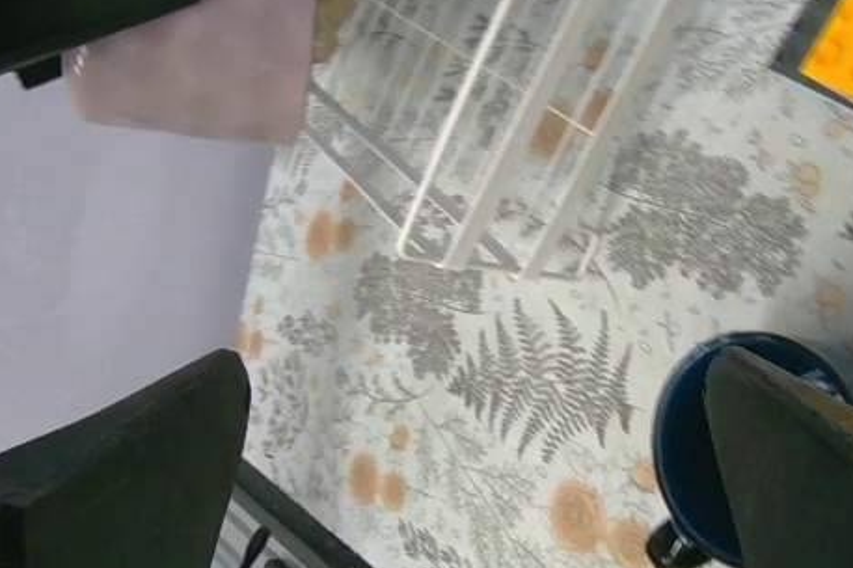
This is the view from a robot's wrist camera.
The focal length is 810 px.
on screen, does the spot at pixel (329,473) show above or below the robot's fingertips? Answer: below
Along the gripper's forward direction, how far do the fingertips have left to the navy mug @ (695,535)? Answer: 3.8 centimeters
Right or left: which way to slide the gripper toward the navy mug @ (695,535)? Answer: right
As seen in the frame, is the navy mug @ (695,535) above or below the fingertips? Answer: below
